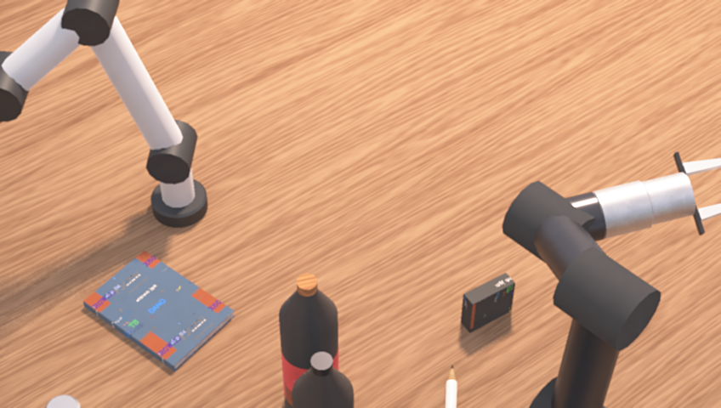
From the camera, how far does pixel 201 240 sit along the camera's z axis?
2341 mm

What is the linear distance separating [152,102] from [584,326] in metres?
0.85

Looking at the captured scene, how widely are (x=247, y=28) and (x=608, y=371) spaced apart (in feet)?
4.14

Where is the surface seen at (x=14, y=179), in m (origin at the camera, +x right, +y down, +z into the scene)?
(-0.647, -0.045, 2.440)

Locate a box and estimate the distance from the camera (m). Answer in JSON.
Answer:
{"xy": [487, 303], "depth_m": 2.169}

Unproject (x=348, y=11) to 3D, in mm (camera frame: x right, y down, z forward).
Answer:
(-26, -409, 2776)

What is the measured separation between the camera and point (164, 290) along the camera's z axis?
2.24m

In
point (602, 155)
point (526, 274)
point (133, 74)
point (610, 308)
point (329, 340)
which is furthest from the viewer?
point (602, 155)

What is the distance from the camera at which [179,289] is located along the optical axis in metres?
2.25

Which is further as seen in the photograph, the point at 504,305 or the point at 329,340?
the point at 504,305

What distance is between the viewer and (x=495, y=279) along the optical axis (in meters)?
2.18

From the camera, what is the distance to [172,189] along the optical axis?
231.4 cm

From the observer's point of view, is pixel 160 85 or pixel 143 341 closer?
pixel 143 341

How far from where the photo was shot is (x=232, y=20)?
108.40 inches

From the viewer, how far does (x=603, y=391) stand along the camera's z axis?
1818 millimetres

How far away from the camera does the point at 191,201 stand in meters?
2.36

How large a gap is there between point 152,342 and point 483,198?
666mm

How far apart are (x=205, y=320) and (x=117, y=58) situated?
46.1 centimetres
